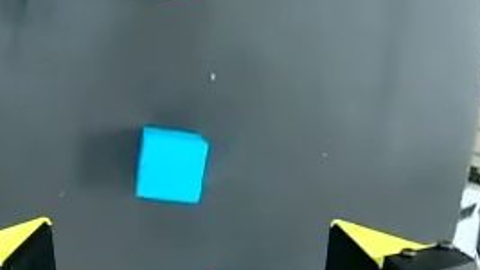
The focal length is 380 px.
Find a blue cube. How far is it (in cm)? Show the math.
Position in the image: (169, 170)
Endpoints: (138, 161), (204, 170)
Size in the image = √((204 − 138)² + (170 − 161)²) = 67 px
True size ≈ 3.1 cm
Depth = focal length × true size ÷ size in the image = 380 × 3.1 ÷ 67 = 17.6 cm
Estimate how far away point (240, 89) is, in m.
0.21
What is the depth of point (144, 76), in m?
0.20
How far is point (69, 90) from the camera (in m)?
0.20
